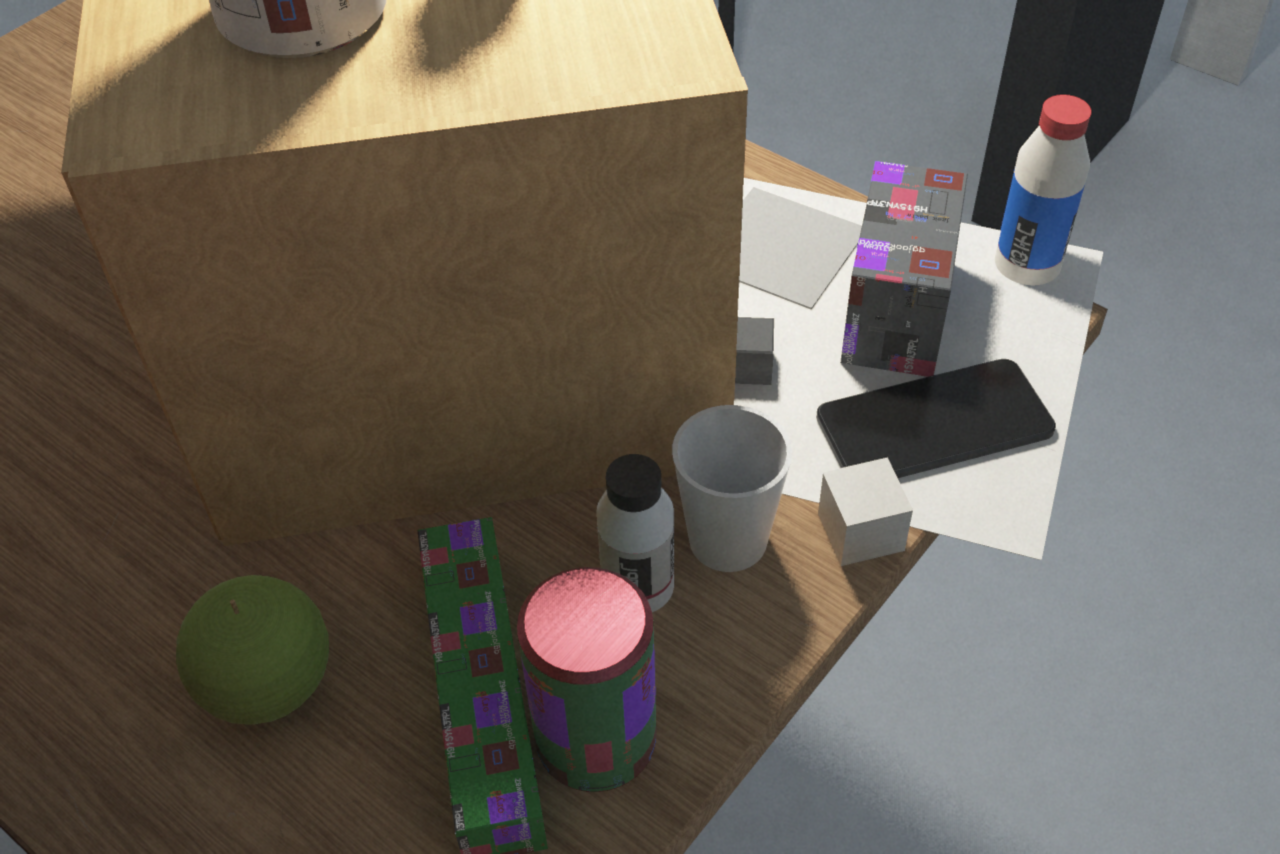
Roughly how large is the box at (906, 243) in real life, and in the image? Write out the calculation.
Real size ≈ 13.9 cm
Endpoints: (888, 370), (918, 167)
Size in pixels = √((918 - 888)² + (370 - 167)²) = 205 px
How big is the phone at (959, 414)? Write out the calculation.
Real size ≈ 14.3 cm
Endpoints: (831, 447), (1038, 395)
Size in pixels = √((1038 - 831)² + (447 - 395)²) = 213 px
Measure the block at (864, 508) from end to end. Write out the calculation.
Real size ≈ 5.7 cm
Endpoints: (854, 465), (876, 557)
Size in pixels = √((876 - 854)² + (557 - 465)²) = 95 px
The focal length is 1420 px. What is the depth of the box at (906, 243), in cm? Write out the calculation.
Depth = focal length · real size / size in pixels = 1420 · 13.9 / 205 = 96.3 cm
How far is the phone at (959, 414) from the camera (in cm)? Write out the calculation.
Depth = focal length · real size / size in pixels = 1420 · 14.3 / 213 = 95.3 cm
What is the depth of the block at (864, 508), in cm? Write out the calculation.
Depth = focal length · real size / size in pixels = 1420 · 5.7 / 95 = 85.2 cm
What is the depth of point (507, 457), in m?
0.849
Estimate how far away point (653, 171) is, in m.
0.702
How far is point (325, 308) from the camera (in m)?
0.732
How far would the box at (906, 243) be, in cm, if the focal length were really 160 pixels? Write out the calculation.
Depth = focal length · real size / size in pixels = 160 · 13.9 / 205 = 10.8 cm
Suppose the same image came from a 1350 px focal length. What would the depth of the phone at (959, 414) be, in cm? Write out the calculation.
Depth = focal length · real size / size in pixels = 1350 · 14.3 / 213 = 90.6 cm
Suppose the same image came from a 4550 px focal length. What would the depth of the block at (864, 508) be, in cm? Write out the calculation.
Depth = focal length · real size / size in pixels = 4550 · 5.7 / 95 = 273.0 cm
